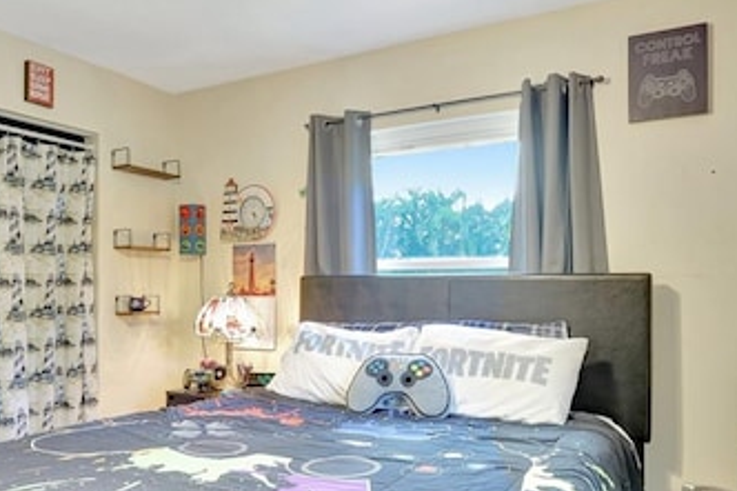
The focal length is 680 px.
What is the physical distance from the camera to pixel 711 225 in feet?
9.85

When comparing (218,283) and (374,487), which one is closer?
(374,487)

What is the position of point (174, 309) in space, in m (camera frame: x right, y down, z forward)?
(-1.26, 0.42, 4.22)

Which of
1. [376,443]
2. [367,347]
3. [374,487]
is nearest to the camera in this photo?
[374,487]

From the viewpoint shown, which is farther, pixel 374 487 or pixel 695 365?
pixel 695 365

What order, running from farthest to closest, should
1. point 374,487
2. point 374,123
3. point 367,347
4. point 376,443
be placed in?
point 374,123, point 367,347, point 376,443, point 374,487

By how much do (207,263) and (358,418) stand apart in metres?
2.01

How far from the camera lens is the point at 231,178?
413cm

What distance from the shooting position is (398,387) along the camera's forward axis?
8.64 feet

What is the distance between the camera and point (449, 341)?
2.84m

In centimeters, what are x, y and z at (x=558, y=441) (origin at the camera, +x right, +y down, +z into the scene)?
(60, 63, 223)

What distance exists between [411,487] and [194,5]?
2.39 m

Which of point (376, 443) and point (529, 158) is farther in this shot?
point (529, 158)

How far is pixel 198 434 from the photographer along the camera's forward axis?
2.13 metres

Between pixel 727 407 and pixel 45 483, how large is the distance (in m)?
2.64

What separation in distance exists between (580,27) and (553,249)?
1.02 metres

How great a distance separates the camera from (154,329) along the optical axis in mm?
4074

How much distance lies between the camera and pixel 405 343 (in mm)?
2939

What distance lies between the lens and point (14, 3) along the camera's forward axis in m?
2.95

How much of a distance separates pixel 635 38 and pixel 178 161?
2670 millimetres

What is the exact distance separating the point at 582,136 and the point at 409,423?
5.00 ft

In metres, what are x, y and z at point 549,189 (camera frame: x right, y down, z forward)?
(0.79, -0.24, 3.16)

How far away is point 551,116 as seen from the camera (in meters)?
3.18
